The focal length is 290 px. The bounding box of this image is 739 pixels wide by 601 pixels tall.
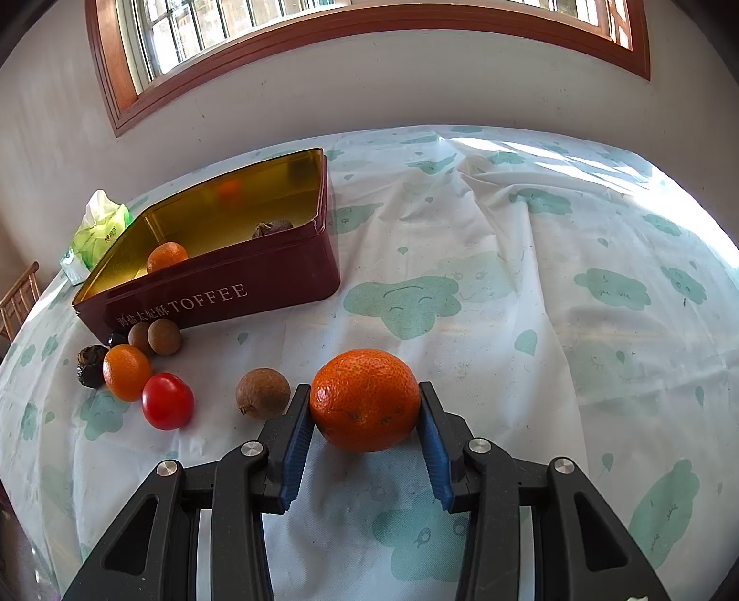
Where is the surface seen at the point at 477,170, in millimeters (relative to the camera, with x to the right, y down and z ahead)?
(117, -142, 281)

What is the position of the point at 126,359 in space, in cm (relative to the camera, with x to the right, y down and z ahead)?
(-14.9, 3.3, 13.1)

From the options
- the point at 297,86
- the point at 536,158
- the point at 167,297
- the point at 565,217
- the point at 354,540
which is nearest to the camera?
the point at 354,540

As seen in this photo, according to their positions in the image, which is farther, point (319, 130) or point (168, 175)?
point (168, 175)

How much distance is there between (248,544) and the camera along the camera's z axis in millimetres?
41

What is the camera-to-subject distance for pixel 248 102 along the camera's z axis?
0.55 m

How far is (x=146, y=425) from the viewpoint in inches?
4.97

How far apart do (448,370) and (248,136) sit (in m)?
0.75

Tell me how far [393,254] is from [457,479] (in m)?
0.16

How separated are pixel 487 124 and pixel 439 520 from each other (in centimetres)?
70.9

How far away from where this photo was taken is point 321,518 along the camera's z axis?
0.300 feet

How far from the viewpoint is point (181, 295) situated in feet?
0.53

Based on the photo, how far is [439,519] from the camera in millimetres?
86

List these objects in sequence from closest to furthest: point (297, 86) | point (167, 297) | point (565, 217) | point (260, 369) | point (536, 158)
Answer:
point (260, 369) < point (167, 297) < point (565, 217) < point (536, 158) < point (297, 86)

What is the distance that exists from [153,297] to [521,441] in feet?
0.72

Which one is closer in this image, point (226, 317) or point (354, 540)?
point (354, 540)

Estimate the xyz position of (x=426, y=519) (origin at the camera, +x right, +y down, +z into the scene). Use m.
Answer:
(0.022, 0.082, 0.087)

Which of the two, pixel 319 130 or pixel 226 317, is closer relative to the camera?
pixel 226 317

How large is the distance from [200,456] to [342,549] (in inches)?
3.21

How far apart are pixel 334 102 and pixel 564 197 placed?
0.54 metres

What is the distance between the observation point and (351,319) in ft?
0.54

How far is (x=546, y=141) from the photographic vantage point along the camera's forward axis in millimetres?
404

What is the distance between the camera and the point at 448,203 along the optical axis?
233 millimetres
